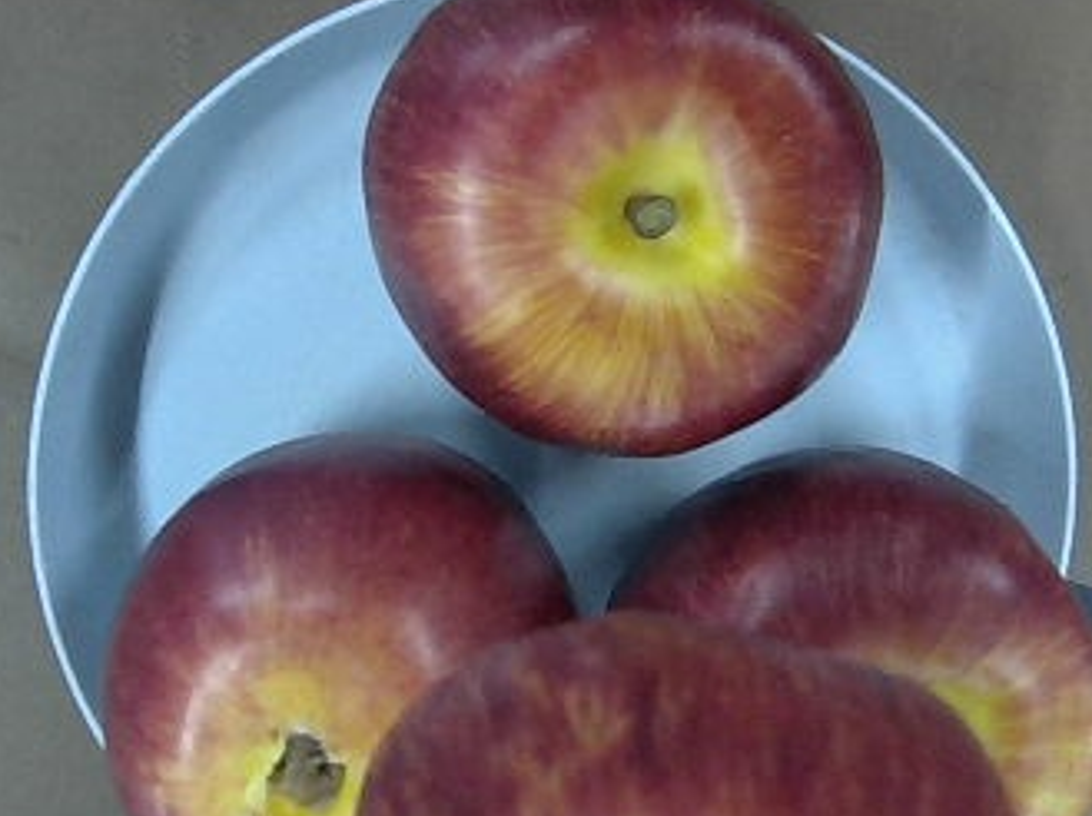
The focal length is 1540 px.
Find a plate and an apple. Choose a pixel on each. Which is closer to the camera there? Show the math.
Plate: at (227, 326), depth ≈ 28.2 cm
Apple: at (625, 160), depth ≈ 21.4 cm
Depths: 21.4 < 28.2
Closer to the camera: apple
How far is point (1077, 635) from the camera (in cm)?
23.0
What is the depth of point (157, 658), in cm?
22.9
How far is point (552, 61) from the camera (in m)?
0.211
